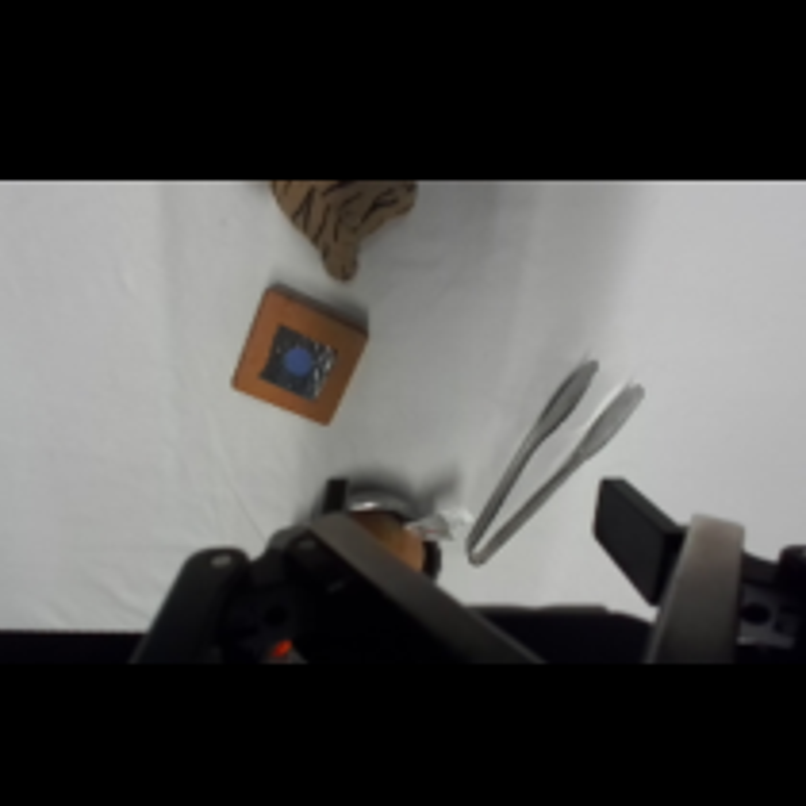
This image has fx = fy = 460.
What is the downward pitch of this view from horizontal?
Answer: approx. 71°
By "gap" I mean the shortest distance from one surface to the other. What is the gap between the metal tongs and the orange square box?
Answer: approx. 19 centimeters
